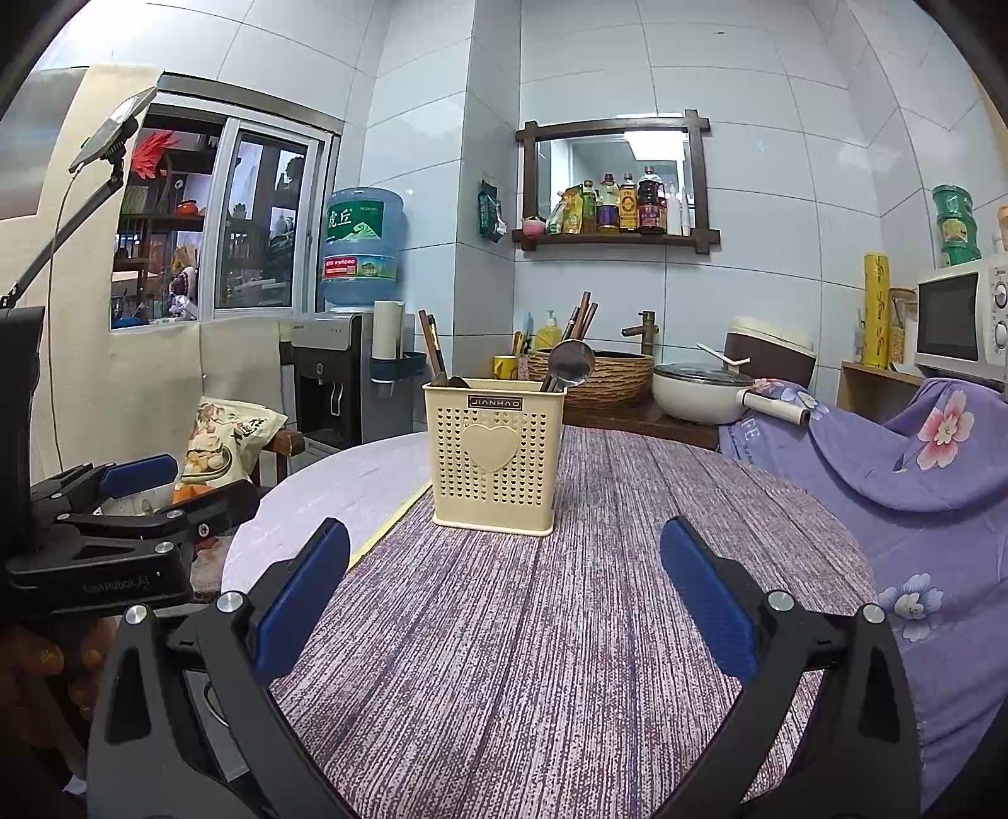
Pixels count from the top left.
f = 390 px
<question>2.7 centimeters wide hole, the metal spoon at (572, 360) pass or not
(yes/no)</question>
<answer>no</answer>
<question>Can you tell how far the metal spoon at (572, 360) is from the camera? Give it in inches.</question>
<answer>The metal spoon at (572, 360) sits about 14.9 inches away.</answer>
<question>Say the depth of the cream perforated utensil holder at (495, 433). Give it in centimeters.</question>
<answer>That's 38.0 centimeters.</answer>
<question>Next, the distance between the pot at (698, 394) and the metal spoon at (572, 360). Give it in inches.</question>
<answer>roughly 23.8 inches</answer>
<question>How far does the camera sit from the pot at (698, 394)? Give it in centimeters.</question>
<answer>About 83.7 centimeters from the camera.</answer>
